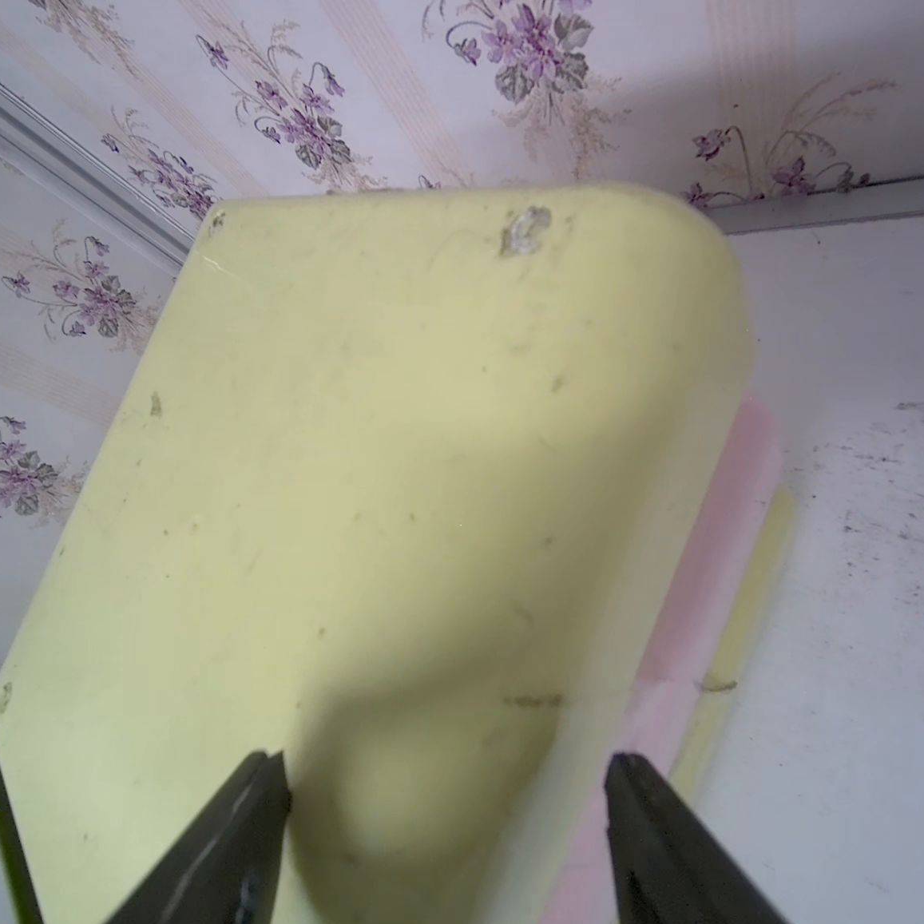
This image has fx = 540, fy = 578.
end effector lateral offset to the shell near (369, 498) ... 1.4 centimetres to the left
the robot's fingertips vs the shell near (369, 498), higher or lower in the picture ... lower
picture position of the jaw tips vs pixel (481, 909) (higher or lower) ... higher
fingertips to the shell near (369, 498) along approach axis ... 3.4 centimetres
